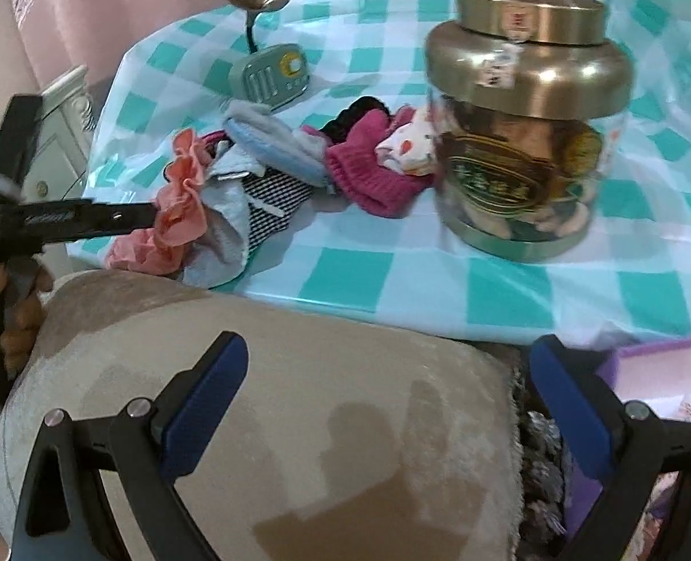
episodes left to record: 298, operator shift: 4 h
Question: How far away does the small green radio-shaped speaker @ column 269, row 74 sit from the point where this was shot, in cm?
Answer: 43.6 cm.

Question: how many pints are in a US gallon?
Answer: There are 8 pints in a US gallon.

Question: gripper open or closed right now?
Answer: The gripper is open.

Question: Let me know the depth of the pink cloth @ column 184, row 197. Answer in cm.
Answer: 23.4 cm.

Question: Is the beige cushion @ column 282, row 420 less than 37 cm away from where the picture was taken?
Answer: Yep.

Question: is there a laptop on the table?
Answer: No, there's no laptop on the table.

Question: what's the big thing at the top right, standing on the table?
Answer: a clear jar with a metallic lid

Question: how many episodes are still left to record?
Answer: 298 episodes

